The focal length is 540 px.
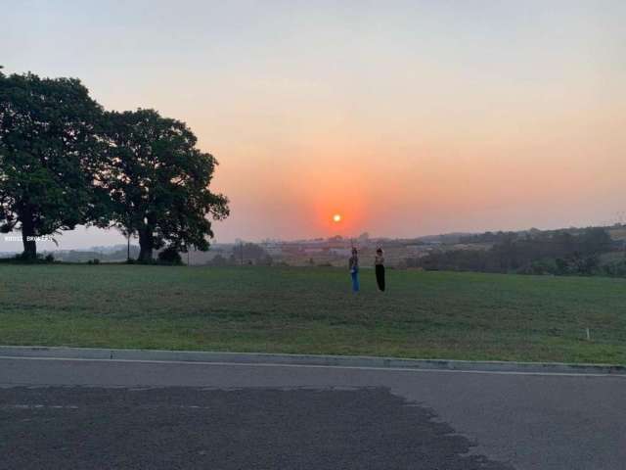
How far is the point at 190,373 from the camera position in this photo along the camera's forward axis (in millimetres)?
7633

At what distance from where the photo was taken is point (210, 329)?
11.8 meters

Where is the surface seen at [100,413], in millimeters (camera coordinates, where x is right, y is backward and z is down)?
(-2195, -5578, 1842)

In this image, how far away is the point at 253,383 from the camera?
710 cm

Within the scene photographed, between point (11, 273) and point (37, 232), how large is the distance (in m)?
16.8

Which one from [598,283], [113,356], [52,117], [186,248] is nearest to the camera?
[113,356]

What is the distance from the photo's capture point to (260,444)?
15.6 feet

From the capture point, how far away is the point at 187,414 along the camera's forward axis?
560cm

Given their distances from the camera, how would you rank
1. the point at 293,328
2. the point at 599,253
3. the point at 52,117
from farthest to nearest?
the point at 599,253 → the point at 52,117 → the point at 293,328

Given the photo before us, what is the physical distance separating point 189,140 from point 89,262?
12537 millimetres

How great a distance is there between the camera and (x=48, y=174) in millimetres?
34750

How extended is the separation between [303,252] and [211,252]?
360 inches

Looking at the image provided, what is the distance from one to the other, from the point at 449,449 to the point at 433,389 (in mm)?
2266

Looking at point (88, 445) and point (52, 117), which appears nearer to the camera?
point (88, 445)

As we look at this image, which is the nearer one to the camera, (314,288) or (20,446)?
(20,446)

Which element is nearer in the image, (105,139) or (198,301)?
(198,301)

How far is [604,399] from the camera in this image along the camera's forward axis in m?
6.66

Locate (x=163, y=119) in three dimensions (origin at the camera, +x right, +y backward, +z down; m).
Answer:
(-11.97, -43.38, -9.22)

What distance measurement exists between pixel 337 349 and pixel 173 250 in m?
36.8

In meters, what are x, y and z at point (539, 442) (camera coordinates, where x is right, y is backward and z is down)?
(2.08, -4.97, 1.90)

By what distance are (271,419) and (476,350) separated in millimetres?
5553

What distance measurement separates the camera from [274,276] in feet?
88.7

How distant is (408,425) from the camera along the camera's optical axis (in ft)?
17.6
